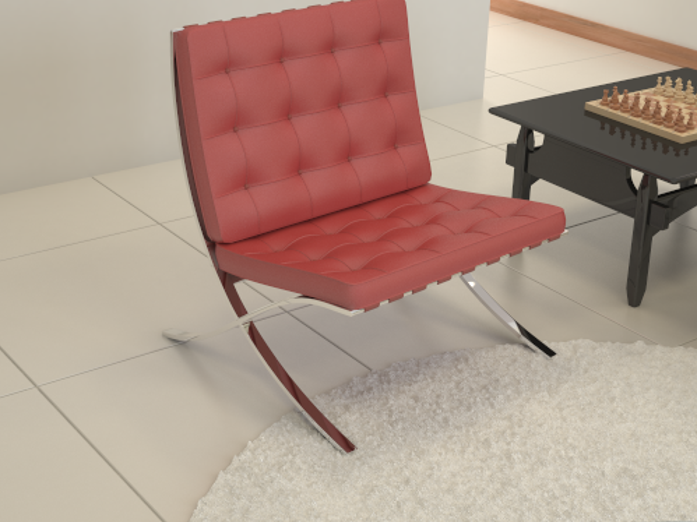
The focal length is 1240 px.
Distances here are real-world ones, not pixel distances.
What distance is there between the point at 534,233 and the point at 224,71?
0.81m

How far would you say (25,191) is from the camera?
13.1ft

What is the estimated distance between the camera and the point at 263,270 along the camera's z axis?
2756 millimetres

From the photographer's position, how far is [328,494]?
2.56 m

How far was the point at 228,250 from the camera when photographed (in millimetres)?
2848

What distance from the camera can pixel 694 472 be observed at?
2.67m

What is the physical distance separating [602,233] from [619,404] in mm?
1040

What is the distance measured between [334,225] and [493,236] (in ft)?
1.39

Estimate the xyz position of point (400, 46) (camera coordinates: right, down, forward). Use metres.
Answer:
(0.14, -0.56, 3.19)

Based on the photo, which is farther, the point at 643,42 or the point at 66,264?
the point at 643,42

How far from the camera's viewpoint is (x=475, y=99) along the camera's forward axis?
5.11 m

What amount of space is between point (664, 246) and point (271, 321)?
4.25 feet

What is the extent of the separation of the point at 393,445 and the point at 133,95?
6.19 ft

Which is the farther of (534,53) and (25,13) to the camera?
(534,53)

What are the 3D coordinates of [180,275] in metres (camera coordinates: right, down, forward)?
(-0.47, 0.04, 3.48)

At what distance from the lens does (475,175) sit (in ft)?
14.1

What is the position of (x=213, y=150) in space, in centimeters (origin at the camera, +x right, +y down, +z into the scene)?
(-31, -26, 284)

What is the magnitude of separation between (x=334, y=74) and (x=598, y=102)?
977mm

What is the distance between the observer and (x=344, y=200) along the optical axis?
10.1 ft

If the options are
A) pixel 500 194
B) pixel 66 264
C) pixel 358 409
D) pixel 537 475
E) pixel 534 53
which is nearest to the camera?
pixel 537 475

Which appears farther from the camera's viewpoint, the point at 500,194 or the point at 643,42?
the point at 643,42

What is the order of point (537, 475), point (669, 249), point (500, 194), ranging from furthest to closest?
point (500, 194)
point (669, 249)
point (537, 475)

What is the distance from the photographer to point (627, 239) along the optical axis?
3824 millimetres
